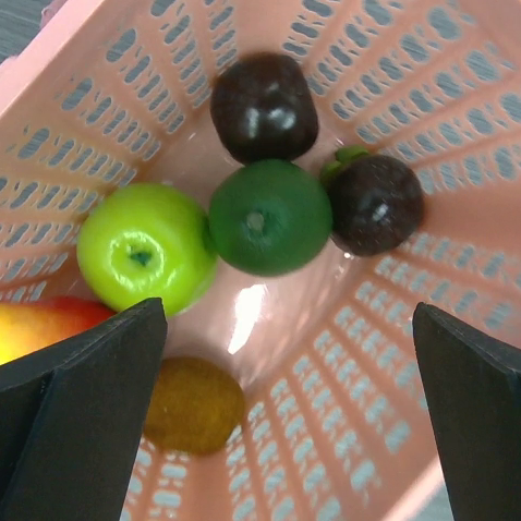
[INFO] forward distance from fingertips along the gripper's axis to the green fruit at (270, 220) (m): 0.067
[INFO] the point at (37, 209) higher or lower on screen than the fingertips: higher
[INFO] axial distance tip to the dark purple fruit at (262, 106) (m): 0.135
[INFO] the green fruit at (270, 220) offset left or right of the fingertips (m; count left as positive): 0.010
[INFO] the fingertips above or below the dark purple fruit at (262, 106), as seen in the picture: below
